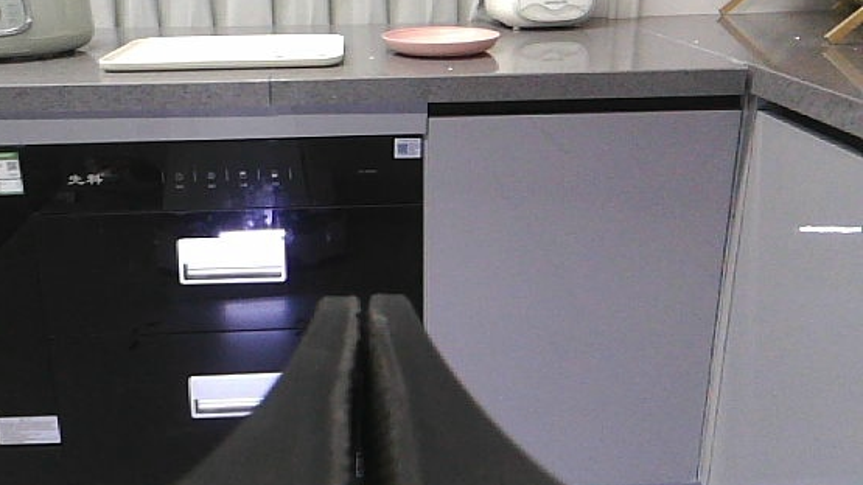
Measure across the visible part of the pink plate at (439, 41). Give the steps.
Real size ≈ 17.2 cm
Endpoints: (386, 41), (493, 41)
Size in pixels = 493 - 386 = 107 px
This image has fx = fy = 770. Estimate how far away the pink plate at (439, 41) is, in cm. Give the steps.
Distance = focal length · real size / size in pixels = 770 · 17.2 / 107 = 123.8 cm
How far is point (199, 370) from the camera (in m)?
1.23
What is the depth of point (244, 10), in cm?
168.9
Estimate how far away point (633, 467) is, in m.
1.31
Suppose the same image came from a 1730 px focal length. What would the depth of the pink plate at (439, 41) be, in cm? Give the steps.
Distance = focal length · real size / size in pixels = 1730 · 17.2 / 107 = 278.1 cm
